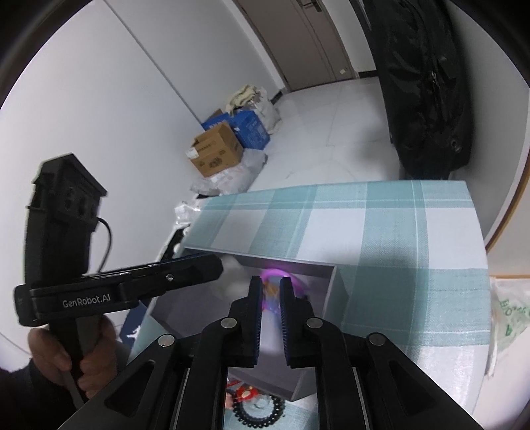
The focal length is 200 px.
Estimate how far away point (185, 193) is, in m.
1.136
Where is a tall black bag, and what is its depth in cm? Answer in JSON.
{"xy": [422, 108], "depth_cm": 21.4}
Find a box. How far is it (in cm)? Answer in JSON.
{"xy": [216, 150], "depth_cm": 102.2}
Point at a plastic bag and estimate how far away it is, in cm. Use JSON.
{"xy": [236, 179], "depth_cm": 104.9}
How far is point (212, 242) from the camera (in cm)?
30.9
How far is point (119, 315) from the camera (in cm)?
76.6
